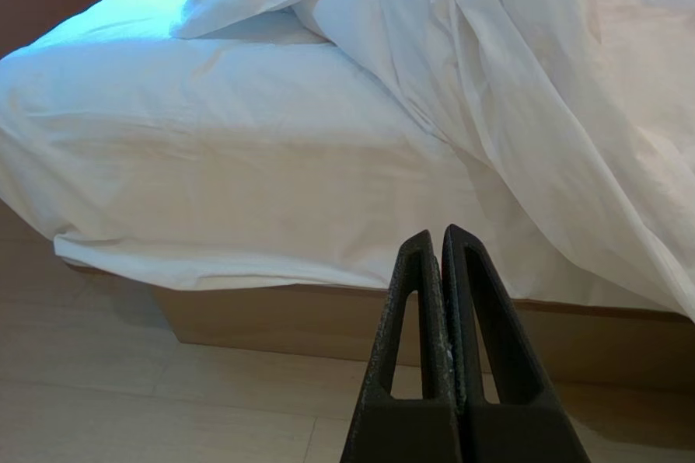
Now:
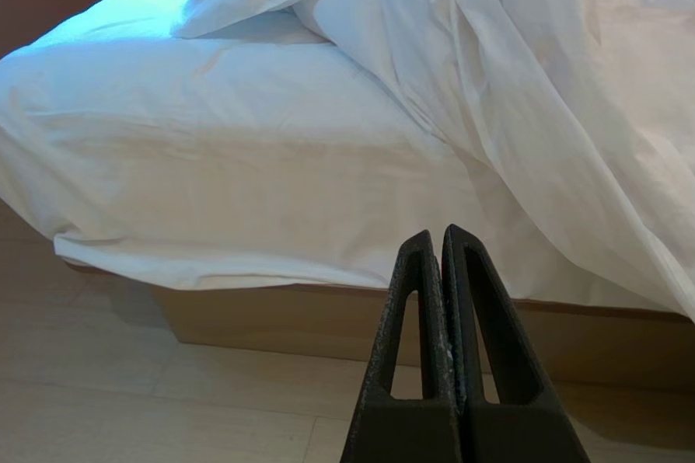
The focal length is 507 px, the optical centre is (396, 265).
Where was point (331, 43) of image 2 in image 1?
[331, 43]
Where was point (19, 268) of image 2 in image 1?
[20, 268]
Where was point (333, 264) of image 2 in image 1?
[333, 264]
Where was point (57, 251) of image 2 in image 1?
[57, 251]
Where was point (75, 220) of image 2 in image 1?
[75, 220]
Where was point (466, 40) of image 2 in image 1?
[466, 40]
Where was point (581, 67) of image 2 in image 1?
[581, 66]
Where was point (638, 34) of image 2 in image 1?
[638, 33]
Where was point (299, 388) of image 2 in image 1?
[299, 388]
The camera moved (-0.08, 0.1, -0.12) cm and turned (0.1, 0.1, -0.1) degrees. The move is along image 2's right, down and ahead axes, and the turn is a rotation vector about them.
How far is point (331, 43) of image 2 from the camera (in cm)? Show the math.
Same point in image 1: (331, 43)
Lens distortion: small
Corrected for the turn = (331, 43) rotated by (-0.1, -0.1, 0.1) degrees = (331, 44)
Disparity in y = 44 - 43 = 1 px, too small to triangulate
Depth ~ 71.4 cm
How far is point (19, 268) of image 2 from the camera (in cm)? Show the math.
Same point in image 1: (20, 268)
Lens distortion: too large to triangulate
Depth ~ 124.0 cm
